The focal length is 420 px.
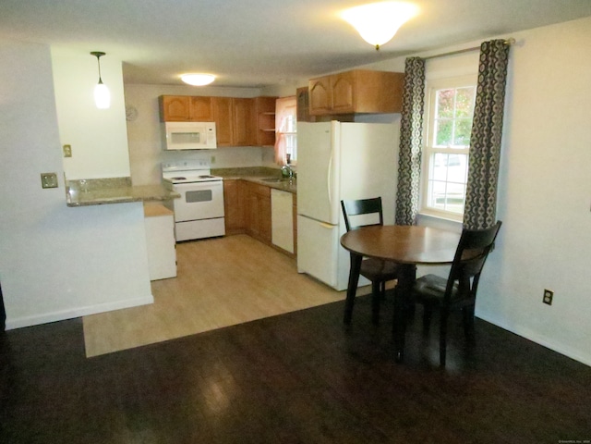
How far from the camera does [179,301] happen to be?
398cm

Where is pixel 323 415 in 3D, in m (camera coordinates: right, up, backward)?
(0.16, -1.09, -2.34)

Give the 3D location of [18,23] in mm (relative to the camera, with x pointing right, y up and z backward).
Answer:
(-1745, 1245, -2617)

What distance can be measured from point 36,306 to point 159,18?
2.57 meters

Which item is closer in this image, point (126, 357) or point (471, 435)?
point (471, 435)

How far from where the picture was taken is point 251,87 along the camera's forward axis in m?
6.72

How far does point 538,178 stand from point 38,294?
406 cm

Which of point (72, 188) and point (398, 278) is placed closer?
point (398, 278)

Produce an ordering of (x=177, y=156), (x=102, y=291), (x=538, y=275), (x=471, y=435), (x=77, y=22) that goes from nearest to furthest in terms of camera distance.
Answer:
1. (x=471, y=435)
2. (x=77, y=22)
3. (x=538, y=275)
4. (x=102, y=291)
5. (x=177, y=156)

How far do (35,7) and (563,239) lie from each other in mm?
3600

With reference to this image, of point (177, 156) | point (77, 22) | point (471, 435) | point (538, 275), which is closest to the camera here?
point (471, 435)

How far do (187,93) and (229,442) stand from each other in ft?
17.9

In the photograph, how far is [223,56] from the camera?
3.90m

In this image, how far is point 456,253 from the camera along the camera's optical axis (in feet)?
8.57

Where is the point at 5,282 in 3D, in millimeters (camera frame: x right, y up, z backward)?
(-2364, -492, -3389)

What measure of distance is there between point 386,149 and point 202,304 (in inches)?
91.2

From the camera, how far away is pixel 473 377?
269 centimetres

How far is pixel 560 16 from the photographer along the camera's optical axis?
259 cm

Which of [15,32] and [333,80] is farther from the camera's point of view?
[333,80]

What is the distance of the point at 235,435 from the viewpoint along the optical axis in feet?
7.18

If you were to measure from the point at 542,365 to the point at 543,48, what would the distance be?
2171mm

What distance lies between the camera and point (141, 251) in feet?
12.7

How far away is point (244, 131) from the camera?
6.65m
